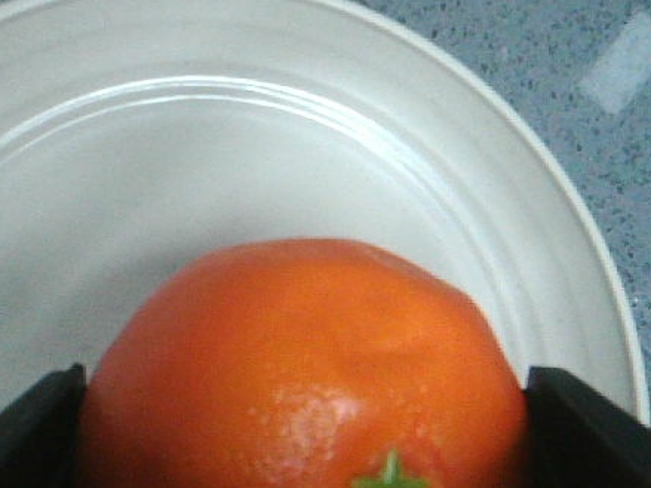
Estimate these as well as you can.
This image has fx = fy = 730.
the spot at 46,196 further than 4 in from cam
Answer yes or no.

yes

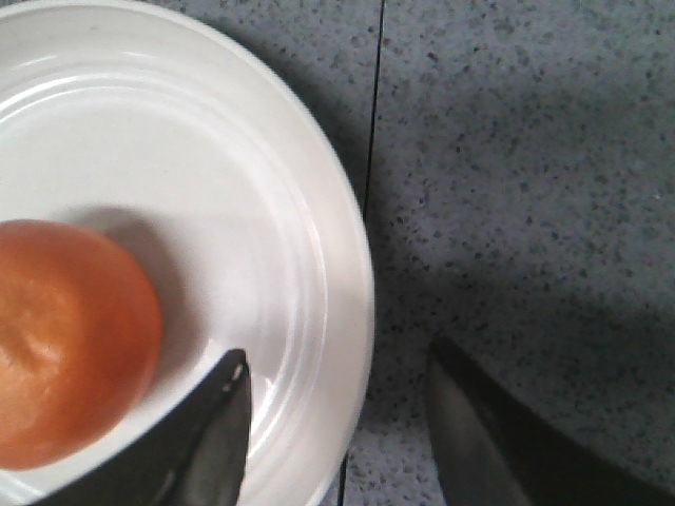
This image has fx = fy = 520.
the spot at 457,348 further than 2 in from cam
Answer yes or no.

yes

